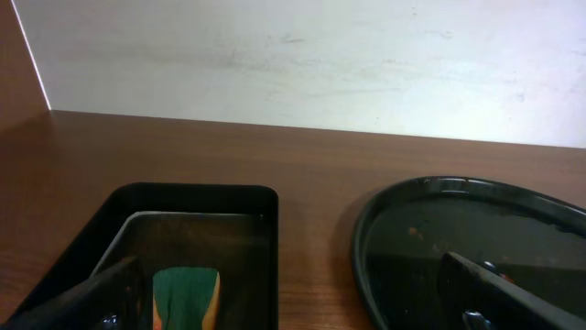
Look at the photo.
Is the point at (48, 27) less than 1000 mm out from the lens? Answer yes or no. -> yes
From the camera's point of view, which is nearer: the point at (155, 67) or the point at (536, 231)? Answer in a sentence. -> The point at (536, 231) is closer.
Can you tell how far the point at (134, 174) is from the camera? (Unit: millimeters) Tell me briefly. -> 439 mm.
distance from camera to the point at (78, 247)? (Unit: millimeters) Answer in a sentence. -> Its depth is about 266 mm.
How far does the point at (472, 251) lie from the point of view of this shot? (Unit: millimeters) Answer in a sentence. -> Its depth is about 340 mm.
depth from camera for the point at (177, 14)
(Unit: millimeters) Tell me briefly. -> 535 mm from the camera.
